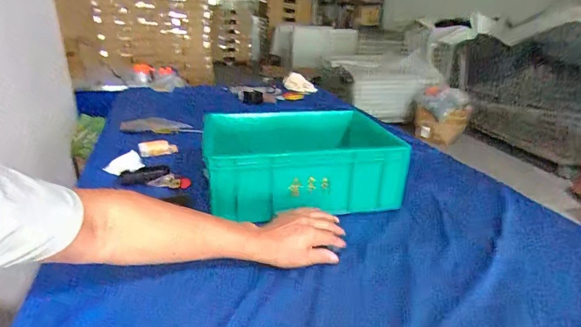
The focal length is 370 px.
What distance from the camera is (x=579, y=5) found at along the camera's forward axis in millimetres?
2198

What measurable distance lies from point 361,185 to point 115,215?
1.561 ft

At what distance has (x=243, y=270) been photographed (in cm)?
54.5

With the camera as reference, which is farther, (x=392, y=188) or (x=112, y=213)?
(x=392, y=188)

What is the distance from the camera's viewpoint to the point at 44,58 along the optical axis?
1600 millimetres

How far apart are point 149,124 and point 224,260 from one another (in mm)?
844

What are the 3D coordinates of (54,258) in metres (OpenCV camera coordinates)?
(-0.243, 0.098, 0.386)

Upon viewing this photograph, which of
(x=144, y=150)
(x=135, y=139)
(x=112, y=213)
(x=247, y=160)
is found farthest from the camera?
(x=135, y=139)

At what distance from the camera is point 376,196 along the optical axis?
2.554ft

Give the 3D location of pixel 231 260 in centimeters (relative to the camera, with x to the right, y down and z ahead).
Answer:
(-8.6, 14.4, 54.6)

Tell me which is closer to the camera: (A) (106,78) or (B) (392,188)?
(B) (392,188)

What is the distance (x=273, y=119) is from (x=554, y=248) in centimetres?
68.4

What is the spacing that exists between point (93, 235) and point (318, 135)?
2.155 ft

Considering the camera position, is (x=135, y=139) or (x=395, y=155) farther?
(x=135, y=139)

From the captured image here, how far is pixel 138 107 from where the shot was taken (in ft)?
5.980

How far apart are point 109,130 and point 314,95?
0.940 m

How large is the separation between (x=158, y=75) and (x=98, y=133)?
0.566m

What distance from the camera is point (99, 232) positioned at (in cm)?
41.4

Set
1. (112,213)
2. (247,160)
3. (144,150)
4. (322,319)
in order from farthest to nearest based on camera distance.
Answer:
(144,150) → (247,160) → (322,319) → (112,213)

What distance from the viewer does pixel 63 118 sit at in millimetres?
1615

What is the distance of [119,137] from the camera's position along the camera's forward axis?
144.4 centimetres

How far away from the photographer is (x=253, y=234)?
0.554 m

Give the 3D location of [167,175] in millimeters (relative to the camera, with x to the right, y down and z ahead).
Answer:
(-285, 28, 861)
